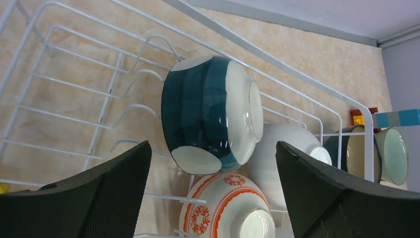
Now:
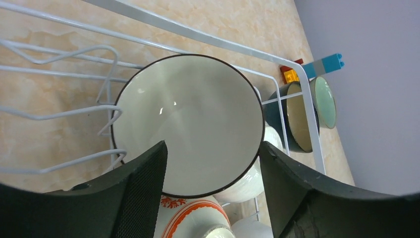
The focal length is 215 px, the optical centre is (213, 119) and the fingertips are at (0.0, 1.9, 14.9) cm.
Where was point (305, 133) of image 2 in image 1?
[362, 175]
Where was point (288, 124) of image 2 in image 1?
[345, 161]
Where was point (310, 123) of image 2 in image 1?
[366, 163]
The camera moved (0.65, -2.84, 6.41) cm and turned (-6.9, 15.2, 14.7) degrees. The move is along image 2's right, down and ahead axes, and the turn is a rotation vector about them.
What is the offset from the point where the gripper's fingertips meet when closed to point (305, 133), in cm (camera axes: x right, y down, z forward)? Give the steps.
Same point in image 1: (362, 175)
Lens distortion: small
Without the rotation = (362, 175) rotated by (6.9, -15.2, -14.7) degrees = (293, 116)
Parallax in y = 116 - 133 = -17 px
Pixels from centre = 116 - 119 = -3 px
Depth = (focal length × move down - pixels from centre × move ahead) / parallax = (215 × (-2.84) - (-3) × 6.41) / (-17) = (-610.6 - (-19.23)) / (-17) = -591.37 / (-17) = 34.8 cm
Right of the camera ≈ 15.1 cm
Down from the camera ≈ 2.3 cm
From the fingertips = (right, down, depth) - fingertips = (15.1, 2.3, 34.8) - (0.0, 1.9, 14.9) = (15.1, 0.4, 19.9) cm
Between the fingers? no
